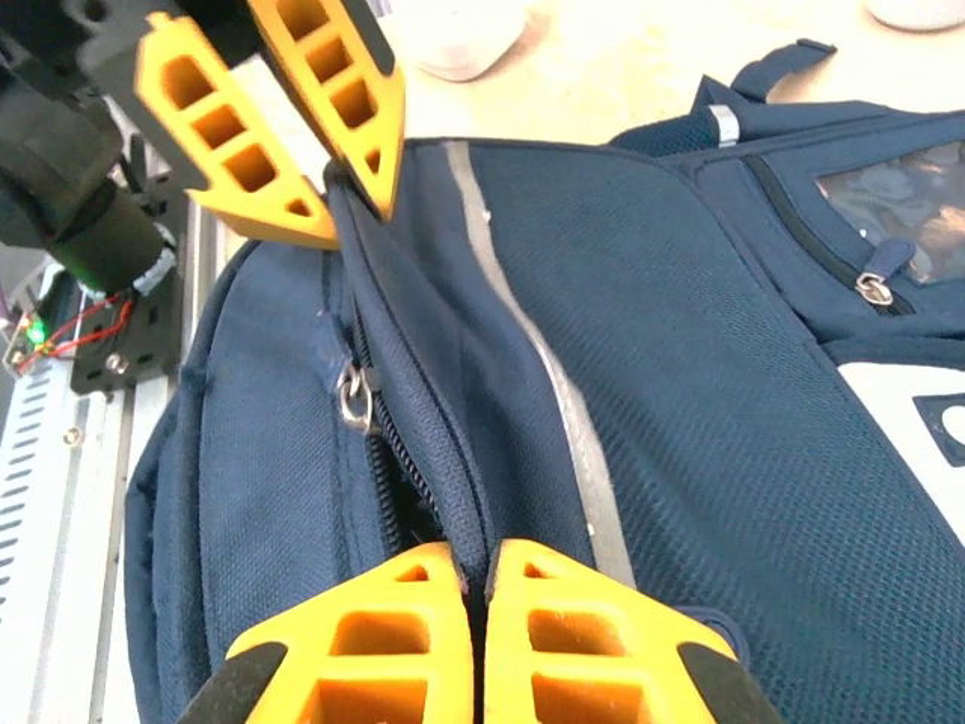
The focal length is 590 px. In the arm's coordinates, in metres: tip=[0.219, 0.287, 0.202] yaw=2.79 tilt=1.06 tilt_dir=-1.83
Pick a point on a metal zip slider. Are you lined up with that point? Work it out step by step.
Metal zip slider: pixel (882, 263)
Going straight down, the gripper lands at: (559, 689)
Offset right in the picture ≈ 0.158 m
Offset up in the picture ≈ 0.157 m
Picture right, in the arm's axes = (cos(yaw), sin(yaw)) = (cos(2.79), sin(2.79)) = (-0.939, 0.344)
Picture up, in the arm's axes = (-sin(yaw), cos(yaw)) = (-0.344, -0.939)
Move = offset right × picture right + offset up × picture up = 0.158 × (-0.939, 0.344) + 0.157 × (-0.344, -0.939) = (-0.202, -0.093) m
New position = tip + move = (0.219, 0.287) + (-0.202, -0.093) = (0.017, 0.194) m
Distance to move = √((-0.202)² + (-0.093)²) = 0.222 m
Lined up (within 0.02 m)? 0.222 ≥ 0.02, so no
